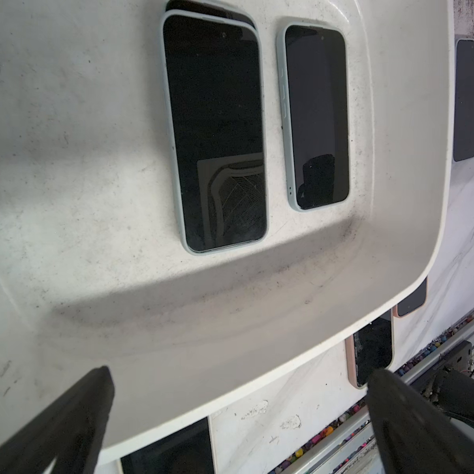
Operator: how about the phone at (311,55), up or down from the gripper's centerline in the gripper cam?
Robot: up
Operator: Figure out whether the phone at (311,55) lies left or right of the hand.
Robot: right
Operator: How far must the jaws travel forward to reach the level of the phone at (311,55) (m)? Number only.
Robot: 0.216
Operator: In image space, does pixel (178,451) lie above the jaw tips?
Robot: no
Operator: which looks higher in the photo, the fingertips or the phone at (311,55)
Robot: the phone at (311,55)
